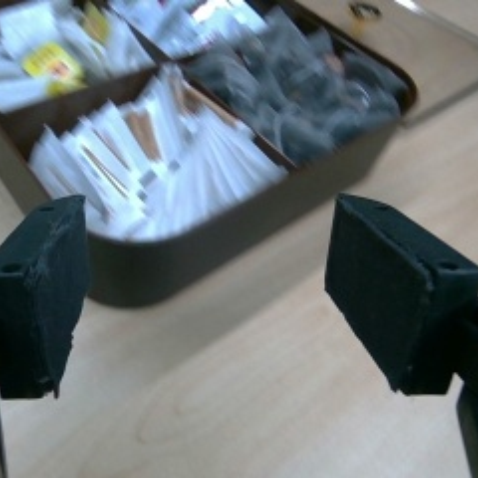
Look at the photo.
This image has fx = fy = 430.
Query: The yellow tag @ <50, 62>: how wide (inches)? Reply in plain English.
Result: The width across the yellow tag @ <50, 62> works out to 1.3 in.
